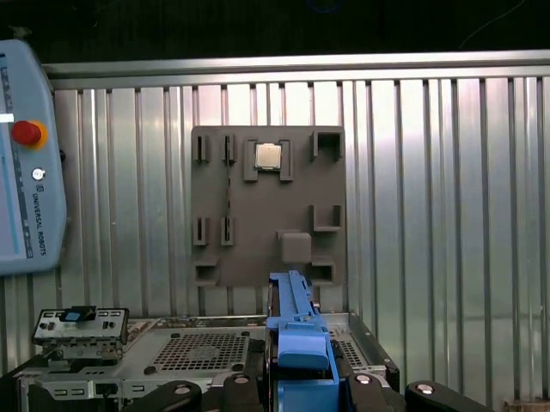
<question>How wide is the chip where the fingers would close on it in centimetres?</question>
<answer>3.3</answer>
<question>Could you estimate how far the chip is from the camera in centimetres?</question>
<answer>44.5</answer>
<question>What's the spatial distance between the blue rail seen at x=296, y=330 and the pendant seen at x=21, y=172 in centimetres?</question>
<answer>45.3</answer>
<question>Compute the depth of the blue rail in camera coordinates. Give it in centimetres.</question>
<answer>13.1</answer>
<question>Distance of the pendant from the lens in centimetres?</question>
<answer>42.7</answer>
